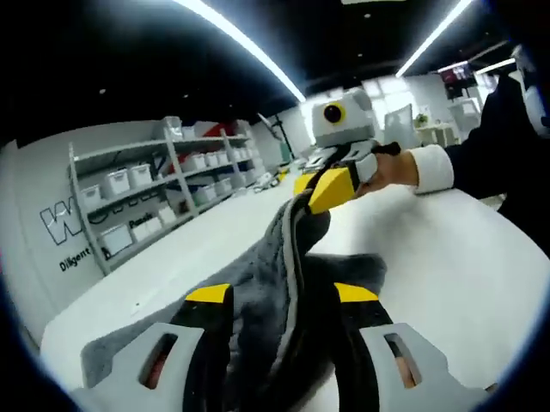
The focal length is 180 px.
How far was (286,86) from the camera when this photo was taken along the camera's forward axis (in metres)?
3.758

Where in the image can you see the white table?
(463, 266)

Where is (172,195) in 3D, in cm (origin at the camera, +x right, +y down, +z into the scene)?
(-182.4, -17.4, 278.1)

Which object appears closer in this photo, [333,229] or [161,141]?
[333,229]

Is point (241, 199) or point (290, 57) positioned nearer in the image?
point (241, 199)

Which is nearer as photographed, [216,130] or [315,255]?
[315,255]

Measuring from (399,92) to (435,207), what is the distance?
6366mm

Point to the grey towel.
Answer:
(257,283)

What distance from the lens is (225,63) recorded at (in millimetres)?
2336

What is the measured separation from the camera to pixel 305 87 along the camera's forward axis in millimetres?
4660

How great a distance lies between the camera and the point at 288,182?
1.075m

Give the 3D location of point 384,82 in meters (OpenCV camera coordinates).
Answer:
(3.392, -3.906, 4.102)

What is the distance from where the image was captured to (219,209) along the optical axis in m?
1.066

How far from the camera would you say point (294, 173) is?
1.410 meters

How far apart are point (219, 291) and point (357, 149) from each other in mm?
186

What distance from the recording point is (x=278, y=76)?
309.1cm

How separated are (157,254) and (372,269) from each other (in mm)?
691

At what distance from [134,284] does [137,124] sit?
3.301 m

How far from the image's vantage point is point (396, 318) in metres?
0.099
